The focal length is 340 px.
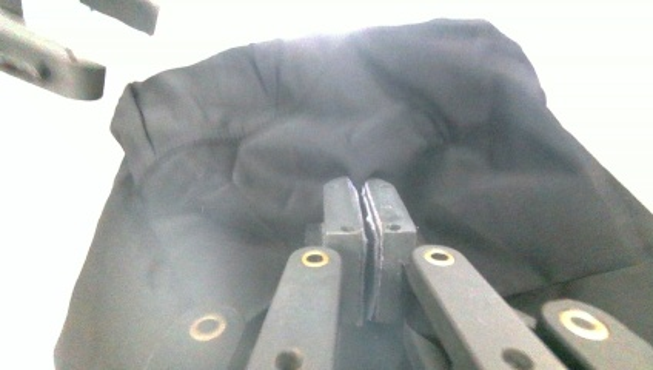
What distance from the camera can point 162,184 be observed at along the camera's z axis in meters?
0.155

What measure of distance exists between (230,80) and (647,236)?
7.01 inches

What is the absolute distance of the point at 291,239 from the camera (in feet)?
0.418

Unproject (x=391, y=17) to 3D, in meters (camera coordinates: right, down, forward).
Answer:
(0.043, -0.108, 0.215)

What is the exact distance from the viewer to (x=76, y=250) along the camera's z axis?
167mm

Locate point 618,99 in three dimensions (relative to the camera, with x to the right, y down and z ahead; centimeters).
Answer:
(13.8, -4.0, 15.6)

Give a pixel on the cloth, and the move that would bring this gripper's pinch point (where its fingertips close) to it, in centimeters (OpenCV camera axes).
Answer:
(293, 116), offset (-2.5, -4.0, 5.1)

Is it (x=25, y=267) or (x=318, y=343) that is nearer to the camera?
(x=318, y=343)

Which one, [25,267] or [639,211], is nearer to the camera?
[639,211]

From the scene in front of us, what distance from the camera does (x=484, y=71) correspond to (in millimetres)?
142

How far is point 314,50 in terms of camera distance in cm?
17.3

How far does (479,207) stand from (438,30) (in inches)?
3.91

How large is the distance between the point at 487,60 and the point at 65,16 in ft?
1.098

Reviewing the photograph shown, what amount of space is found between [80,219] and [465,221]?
0.618 ft

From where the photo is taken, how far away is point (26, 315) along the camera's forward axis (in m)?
0.153

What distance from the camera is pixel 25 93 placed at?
240 millimetres

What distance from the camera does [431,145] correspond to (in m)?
0.137

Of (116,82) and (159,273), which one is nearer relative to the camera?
(159,273)
